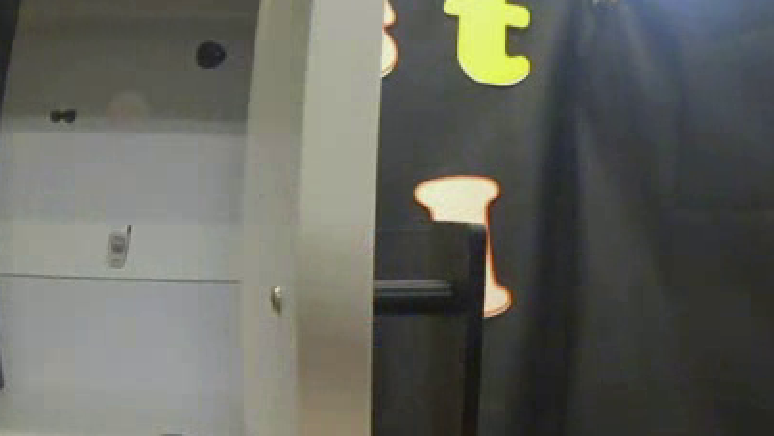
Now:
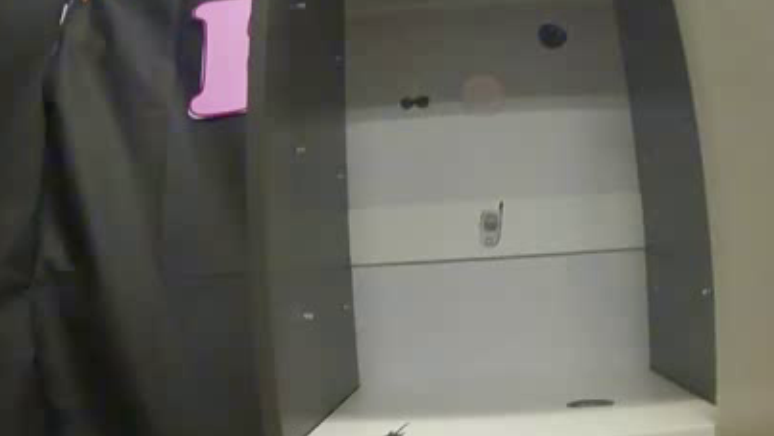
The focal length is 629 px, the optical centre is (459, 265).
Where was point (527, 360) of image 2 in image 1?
[143, 376]
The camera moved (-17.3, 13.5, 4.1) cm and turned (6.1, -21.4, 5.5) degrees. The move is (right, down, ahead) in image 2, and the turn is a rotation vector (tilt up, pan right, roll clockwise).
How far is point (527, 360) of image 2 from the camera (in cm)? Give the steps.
Same point in image 1: (143, 376)
Lens distortion: too large to triangulate
Depth by eye ≈ 73.3 cm
